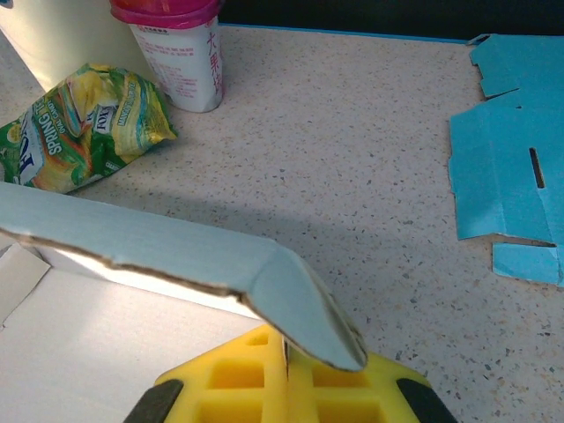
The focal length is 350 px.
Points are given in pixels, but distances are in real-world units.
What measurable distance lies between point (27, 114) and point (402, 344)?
357mm

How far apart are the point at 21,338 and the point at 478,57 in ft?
1.569

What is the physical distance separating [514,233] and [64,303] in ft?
0.971

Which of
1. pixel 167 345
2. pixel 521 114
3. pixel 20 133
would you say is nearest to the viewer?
pixel 167 345

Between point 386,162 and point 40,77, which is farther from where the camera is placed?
point 40,77

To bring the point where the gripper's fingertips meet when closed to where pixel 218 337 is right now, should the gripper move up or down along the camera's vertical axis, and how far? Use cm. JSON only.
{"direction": "down", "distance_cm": 3.9}

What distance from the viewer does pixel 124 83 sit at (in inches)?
11.92

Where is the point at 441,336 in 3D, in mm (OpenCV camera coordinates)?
(92, 71, 200)

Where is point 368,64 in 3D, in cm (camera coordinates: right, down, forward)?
(9.6, -17.0, 38.7)

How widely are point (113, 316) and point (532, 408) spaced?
0.241 meters

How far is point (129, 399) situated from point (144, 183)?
168 mm

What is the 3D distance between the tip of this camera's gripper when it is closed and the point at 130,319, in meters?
0.159

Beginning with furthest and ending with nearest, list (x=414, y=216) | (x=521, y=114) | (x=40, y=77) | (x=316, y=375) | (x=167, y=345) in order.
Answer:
(x=40, y=77) → (x=521, y=114) → (x=414, y=216) → (x=167, y=345) → (x=316, y=375)

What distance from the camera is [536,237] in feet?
0.715

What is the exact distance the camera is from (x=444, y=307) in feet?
0.690

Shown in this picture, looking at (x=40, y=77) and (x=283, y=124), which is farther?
(x=40, y=77)

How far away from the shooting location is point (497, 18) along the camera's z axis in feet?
1.338

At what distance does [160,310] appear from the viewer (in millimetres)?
218

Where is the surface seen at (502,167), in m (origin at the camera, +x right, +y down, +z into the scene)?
(0.161, -0.035, 0.252)

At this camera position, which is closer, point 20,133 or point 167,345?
point 167,345

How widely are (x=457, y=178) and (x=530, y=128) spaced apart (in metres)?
0.072

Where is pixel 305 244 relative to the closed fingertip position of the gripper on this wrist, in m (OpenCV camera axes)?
(0.014, -0.014, 0.151)

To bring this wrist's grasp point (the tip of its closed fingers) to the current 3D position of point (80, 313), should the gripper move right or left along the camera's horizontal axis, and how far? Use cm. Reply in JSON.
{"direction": "left", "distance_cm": 13.1}

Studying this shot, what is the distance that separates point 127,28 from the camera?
32.4 cm

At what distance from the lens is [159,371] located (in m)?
0.195

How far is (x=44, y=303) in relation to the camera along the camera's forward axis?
22.4cm

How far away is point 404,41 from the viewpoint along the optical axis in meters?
0.417
